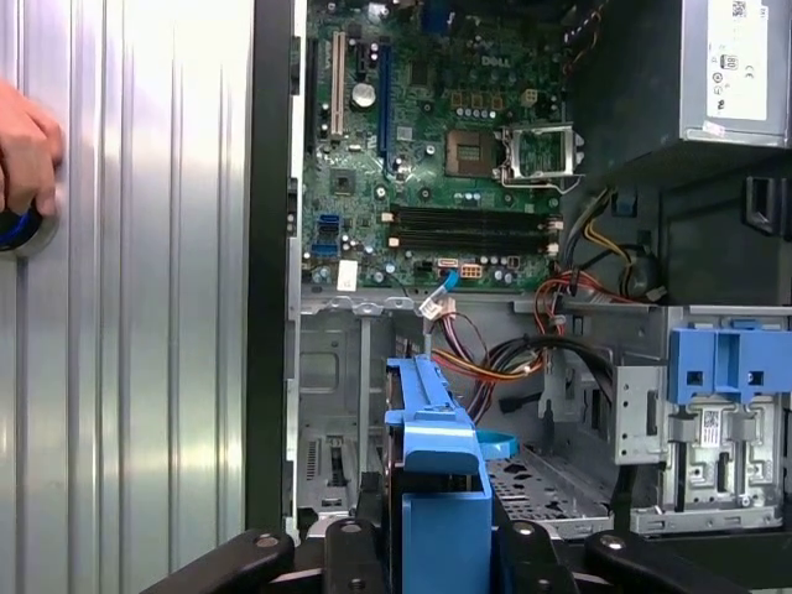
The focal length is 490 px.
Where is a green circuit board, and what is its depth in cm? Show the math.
Location: (479, 79)
Endpoints: (428, 286), (436, 35)
Size in pixels = sqrt((436 - 428)**2 + (286 - 35)**2) = 251 px
True size ~ 22.0 cm
Depth = focal length * true size / size in pixels = 490 * 22.0 / 251 = 42.9 cm
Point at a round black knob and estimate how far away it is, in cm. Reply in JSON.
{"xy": [17, 229], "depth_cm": 36.9}
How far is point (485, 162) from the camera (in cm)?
43.1
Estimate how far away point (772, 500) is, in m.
0.314
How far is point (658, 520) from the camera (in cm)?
29.7
